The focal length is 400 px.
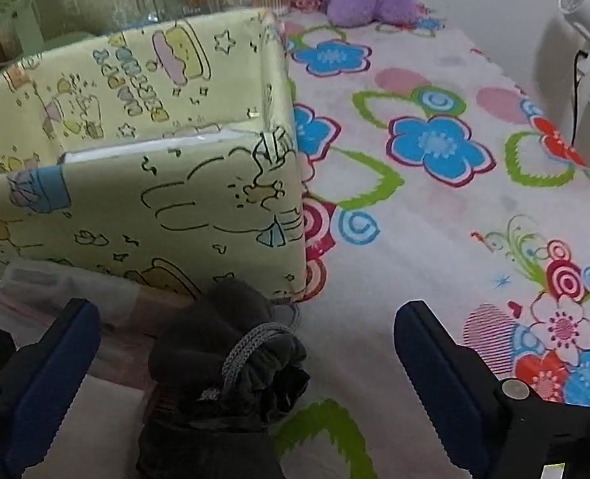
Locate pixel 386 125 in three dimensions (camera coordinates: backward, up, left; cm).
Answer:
(-29.5, 8.5, -7.1)

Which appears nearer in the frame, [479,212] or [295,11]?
[479,212]

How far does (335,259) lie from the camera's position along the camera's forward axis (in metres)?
0.217

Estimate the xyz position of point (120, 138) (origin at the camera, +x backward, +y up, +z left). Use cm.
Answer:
(-27.5, 7.4, 13.1)

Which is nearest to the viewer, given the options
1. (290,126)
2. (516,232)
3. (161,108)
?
(290,126)

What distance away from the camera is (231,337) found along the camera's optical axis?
0.496 feet

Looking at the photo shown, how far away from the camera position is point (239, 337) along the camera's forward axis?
0.151 meters

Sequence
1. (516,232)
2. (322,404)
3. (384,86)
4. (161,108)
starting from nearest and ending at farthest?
(322,404) < (516,232) < (161,108) < (384,86)

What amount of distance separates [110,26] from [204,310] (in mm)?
587

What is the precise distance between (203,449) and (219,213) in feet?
0.276

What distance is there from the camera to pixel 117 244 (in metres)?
0.157

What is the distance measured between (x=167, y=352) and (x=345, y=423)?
3.15 inches

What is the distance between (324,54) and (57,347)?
0.389 meters

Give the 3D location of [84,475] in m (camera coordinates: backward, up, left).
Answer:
(-0.109, -0.085, 0.069)

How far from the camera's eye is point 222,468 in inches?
4.28

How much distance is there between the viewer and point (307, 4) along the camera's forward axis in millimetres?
518

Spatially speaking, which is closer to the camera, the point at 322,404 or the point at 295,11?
the point at 322,404

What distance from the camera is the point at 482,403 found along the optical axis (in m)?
0.072

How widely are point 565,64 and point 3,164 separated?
93.1cm

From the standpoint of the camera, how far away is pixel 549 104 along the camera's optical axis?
71.7 centimetres

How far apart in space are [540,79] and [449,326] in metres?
0.743

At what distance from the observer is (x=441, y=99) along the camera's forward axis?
31.7 cm

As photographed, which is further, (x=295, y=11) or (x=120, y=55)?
(x=295, y=11)
